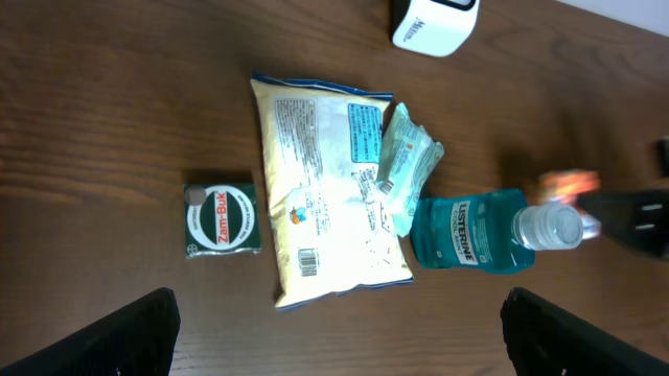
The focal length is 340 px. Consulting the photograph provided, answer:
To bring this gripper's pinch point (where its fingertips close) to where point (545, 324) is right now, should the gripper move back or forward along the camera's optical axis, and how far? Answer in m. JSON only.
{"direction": "back", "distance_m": 0.017}

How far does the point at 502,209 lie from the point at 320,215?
15.4 centimetres

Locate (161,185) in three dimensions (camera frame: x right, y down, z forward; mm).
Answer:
(-157, -3, 302)

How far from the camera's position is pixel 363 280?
31.2 cm

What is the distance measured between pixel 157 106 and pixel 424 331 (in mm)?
355

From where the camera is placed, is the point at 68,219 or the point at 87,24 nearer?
the point at 68,219

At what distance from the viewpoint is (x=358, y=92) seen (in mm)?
325

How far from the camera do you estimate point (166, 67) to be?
320mm

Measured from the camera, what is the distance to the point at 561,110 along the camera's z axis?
507 millimetres

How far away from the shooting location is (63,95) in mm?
287

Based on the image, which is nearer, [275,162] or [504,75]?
[275,162]

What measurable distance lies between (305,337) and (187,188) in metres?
0.177

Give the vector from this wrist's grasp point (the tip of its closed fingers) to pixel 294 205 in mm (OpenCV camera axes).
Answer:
(-38, -19, 214)

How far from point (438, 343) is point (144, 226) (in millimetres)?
321

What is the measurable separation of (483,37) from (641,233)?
0.309m

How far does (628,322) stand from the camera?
0.484m

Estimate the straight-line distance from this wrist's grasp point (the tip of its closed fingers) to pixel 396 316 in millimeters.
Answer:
292

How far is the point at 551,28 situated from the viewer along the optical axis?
1.741 ft

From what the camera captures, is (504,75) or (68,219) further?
(504,75)

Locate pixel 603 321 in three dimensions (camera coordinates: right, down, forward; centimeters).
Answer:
(37.0, 18.5, 46.7)

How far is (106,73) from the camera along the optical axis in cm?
30.1

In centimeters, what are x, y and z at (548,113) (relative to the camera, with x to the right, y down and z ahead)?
(31.0, -11.1, 49.6)

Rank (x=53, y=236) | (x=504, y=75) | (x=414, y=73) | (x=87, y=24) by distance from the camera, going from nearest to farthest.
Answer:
(x=53, y=236) < (x=87, y=24) < (x=414, y=73) < (x=504, y=75)

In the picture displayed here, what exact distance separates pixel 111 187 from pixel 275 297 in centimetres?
17.3

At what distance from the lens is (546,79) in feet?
1.660

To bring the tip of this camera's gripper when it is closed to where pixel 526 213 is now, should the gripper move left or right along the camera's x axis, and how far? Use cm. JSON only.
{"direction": "right", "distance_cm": 14.3}

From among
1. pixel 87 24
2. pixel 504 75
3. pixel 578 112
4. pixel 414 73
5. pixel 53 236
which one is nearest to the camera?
pixel 53 236
